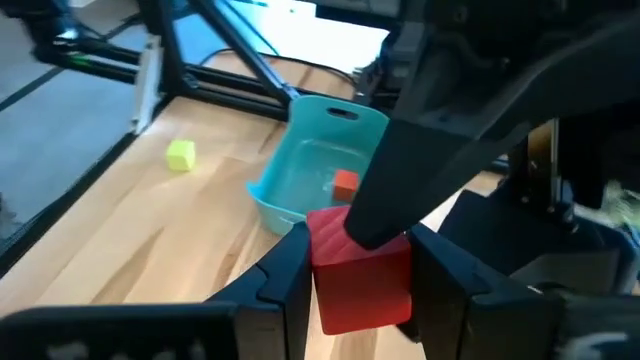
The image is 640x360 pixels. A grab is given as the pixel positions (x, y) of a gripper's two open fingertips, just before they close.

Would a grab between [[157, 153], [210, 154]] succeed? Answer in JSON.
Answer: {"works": true}

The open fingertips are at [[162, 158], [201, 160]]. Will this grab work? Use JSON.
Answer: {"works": true}

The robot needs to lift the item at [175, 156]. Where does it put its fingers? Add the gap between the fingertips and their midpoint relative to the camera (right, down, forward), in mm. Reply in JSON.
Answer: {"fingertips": [[164, 157], [200, 159]], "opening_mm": 50, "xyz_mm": [-208, -32, 466]}

